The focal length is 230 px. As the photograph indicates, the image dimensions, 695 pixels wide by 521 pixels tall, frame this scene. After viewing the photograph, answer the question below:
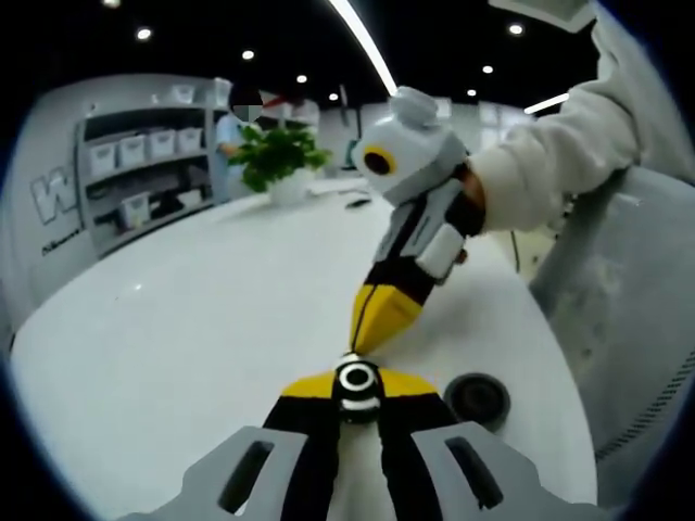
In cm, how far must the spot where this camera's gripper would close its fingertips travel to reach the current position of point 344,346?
5.6

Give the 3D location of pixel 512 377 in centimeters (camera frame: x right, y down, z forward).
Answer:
(11.3, 7.9, 12.1)

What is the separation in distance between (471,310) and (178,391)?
0.864 ft

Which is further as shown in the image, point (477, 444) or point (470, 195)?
point (470, 195)

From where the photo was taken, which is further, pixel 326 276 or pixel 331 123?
pixel 331 123

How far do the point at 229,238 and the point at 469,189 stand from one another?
1.595ft

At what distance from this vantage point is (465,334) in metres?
0.170

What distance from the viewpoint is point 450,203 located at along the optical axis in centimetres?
13.5

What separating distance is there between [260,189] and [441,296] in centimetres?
70.0

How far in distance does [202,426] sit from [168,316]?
0.167 metres

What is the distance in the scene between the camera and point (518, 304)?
19.4 cm

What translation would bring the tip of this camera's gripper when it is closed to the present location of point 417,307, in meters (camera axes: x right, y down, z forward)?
(0.036, -0.033, 0.021)

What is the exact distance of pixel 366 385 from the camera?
0.378 feet

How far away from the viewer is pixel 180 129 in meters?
1.703

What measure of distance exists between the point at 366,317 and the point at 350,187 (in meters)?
1.057

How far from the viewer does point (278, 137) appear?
25.48 inches

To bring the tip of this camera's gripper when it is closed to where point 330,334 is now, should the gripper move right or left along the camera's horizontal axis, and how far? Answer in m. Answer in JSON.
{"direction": "left", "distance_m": 0.022}

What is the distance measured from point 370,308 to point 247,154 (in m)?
0.717

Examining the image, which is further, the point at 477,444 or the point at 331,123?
the point at 331,123

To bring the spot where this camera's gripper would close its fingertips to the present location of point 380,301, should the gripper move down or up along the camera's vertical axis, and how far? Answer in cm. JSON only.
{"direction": "up", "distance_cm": 3.8}

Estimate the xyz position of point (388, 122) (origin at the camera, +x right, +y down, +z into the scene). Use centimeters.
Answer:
(2.5, -10.3, 14.1)

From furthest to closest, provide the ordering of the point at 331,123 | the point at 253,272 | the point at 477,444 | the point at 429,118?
the point at 331,123 > the point at 253,272 > the point at 429,118 > the point at 477,444

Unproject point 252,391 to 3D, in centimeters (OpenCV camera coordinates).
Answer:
(-6.9, 8.6, 13.1)

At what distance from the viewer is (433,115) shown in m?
0.134

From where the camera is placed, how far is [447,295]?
8.76 inches

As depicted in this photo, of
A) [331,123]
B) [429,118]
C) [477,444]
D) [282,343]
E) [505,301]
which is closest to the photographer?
[477,444]

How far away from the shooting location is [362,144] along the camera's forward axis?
0.160 meters
